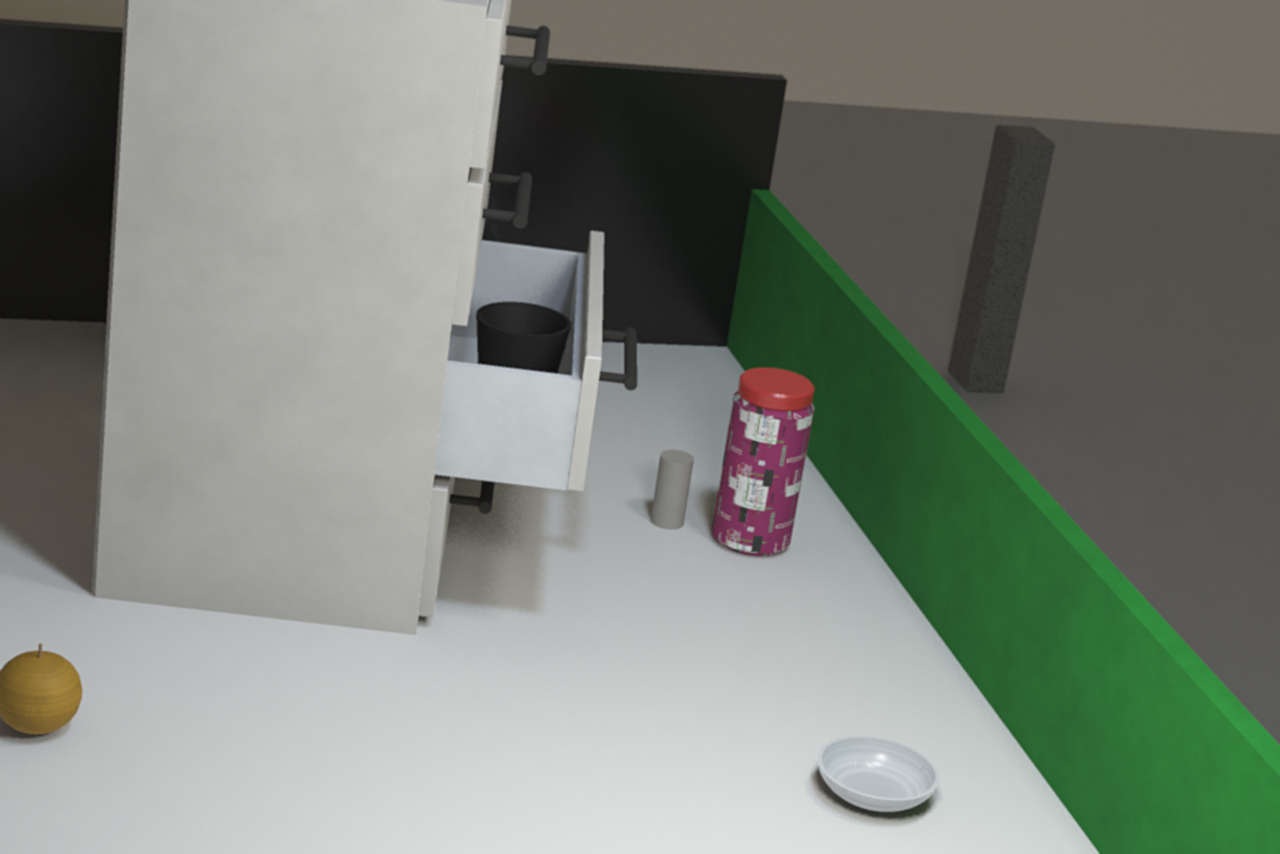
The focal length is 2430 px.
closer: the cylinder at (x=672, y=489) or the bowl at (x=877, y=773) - the bowl
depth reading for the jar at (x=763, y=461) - 2.09 meters
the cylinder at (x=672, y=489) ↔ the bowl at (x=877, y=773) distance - 0.43 meters
